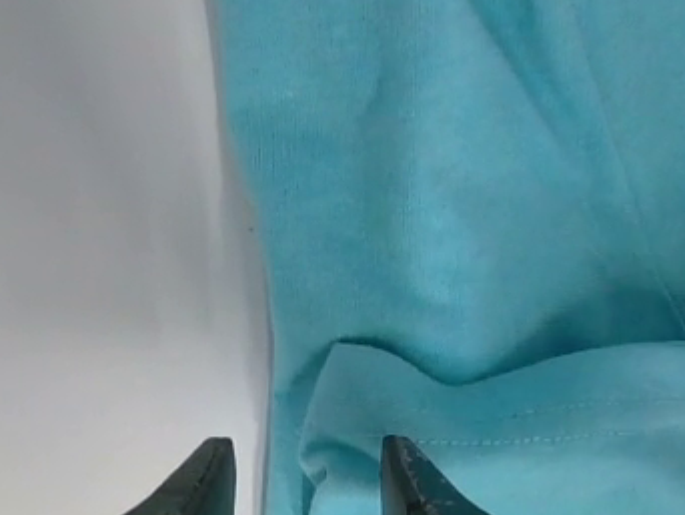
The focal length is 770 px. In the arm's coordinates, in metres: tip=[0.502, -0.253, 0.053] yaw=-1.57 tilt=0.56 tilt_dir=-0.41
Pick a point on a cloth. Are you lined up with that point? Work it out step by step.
Cloth: at (589, 145)
Spot straight below the gripper: (274, 394)
Gap right in the picture ≈ 0.065 m
Gap up in the picture ≈ 0.054 m
Picture right, in the arm's axes = (cos(yaw), sin(yaw)) = (cos(-1.57), sin(-1.57)) = (0.001, -1.000)
Picture up, in the arm's axes = (-sin(yaw), cos(yaw)) = (1.000, 0.001)
Move = gap right × picture right + gap up × picture up = 0.065 × (0.001, -1.000) + 0.054 × (1.000, 0.001) = (0.054, -0.065) m
Target = tip + move = (0.502, -0.253) + (0.054, -0.065) = (0.556, -0.318) m
Length of the move = √(0.054² + (-0.065)²) = 0.085 m
Lined up (within 0.02 m)? 0.085 ≥ 0.02, so no
